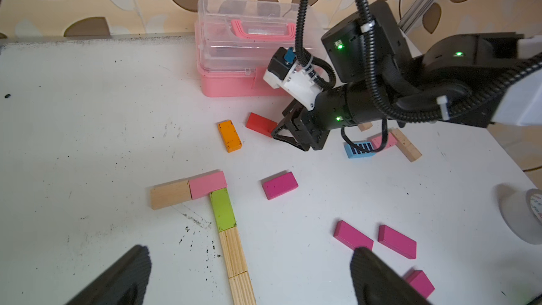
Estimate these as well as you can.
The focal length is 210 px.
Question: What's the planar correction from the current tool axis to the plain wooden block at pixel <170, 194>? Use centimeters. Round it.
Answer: To line the gripper up with the plain wooden block at pixel <170, 194> in its own frame, it should move 13cm left and 14cm down.

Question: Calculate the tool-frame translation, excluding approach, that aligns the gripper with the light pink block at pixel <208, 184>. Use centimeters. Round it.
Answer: The sideways and vertical offset from the gripper's axis to the light pink block at pixel <208, 184> is 7cm left and 13cm down.

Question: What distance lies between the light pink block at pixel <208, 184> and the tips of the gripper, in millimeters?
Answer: Around 263mm, I'd say.

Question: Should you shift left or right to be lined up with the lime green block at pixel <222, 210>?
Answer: The lime green block at pixel <222, 210>? left.

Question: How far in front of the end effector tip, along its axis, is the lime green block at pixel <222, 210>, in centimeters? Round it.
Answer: 19cm along the approach axis.

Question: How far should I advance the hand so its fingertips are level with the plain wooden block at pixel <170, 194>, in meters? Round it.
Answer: The plain wooden block at pixel <170, 194> is 0.19m ahead.

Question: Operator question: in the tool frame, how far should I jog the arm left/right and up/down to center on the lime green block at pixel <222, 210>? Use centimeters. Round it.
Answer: The in-plane displacement from the gripper axis to the lime green block at pixel <222, 210> amounts to 5cm left and 16cm down.

